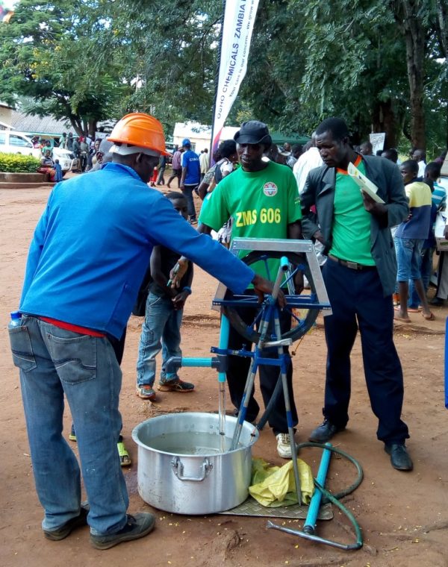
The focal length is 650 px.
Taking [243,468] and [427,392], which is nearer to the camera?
[243,468]

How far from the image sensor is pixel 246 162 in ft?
13.0

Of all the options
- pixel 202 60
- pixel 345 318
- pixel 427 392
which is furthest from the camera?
pixel 202 60

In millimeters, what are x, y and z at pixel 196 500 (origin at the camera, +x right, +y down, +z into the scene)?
(-144, 1122, 3328)

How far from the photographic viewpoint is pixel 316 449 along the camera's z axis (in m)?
4.25

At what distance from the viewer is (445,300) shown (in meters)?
8.62

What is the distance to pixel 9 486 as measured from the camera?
372 cm

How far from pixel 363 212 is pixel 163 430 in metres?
1.80

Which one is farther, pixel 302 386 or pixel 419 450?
pixel 302 386

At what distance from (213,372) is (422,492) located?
246cm

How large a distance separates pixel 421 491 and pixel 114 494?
182 cm

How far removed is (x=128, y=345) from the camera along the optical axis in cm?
643

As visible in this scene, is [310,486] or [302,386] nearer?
[310,486]

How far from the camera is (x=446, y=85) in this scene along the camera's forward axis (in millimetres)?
14430

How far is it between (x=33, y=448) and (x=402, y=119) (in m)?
16.6

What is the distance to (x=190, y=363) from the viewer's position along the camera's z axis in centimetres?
322

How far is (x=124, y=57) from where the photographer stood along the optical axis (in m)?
15.5

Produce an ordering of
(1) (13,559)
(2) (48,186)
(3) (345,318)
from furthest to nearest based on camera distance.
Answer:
(2) (48,186)
(3) (345,318)
(1) (13,559)

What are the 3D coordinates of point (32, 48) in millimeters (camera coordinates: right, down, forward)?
(-9425, -11556, 31781)

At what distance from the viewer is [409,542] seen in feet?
10.6

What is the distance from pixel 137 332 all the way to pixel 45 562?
3.89m

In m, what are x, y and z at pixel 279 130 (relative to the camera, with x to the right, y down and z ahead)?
(1.62, -4.46, 18.77)

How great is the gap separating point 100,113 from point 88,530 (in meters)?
32.4
